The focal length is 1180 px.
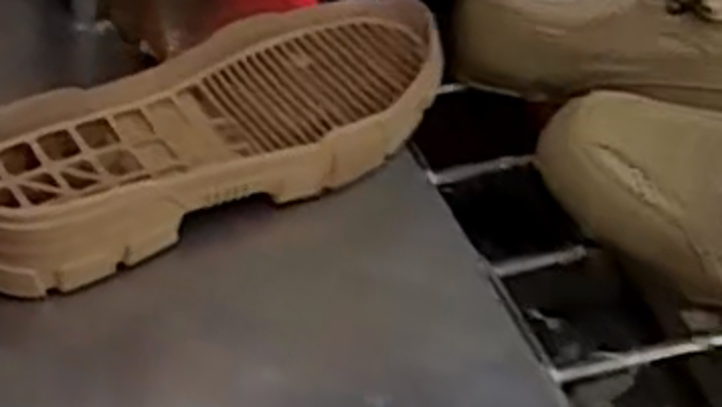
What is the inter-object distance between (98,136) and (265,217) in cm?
9.1

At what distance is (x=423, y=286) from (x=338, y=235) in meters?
0.052

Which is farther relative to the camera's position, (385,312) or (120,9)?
(120,9)

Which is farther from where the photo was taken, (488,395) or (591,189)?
(591,189)

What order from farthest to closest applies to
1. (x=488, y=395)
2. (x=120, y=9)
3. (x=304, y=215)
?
(x=120, y=9) > (x=304, y=215) > (x=488, y=395)

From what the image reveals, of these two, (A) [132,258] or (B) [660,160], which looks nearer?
(A) [132,258]

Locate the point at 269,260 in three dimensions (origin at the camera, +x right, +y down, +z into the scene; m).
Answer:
(-0.044, 0.027, 0.563)

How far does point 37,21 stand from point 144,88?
0.119 meters

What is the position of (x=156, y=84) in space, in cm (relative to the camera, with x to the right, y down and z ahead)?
(-10.2, -5.9, 58.1)

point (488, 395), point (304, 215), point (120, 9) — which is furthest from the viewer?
point (120, 9)

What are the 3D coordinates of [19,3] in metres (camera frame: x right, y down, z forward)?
(-0.196, -0.115, 0.663)

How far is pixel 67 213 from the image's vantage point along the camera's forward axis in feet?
1.633

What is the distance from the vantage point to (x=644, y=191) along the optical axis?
0.583 meters

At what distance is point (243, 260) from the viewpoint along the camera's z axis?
0.561 meters

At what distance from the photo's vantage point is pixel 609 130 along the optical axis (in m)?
0.602

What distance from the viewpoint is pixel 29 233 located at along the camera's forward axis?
19.36 inches

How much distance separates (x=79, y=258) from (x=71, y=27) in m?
0.190

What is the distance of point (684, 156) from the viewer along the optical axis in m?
0.585

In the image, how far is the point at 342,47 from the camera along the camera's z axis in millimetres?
649

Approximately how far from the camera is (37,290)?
1.685 feet

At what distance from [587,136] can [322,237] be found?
5.58 inches

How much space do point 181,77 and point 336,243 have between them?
11.6cm

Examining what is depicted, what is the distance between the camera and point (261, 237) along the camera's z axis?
569 millimetres
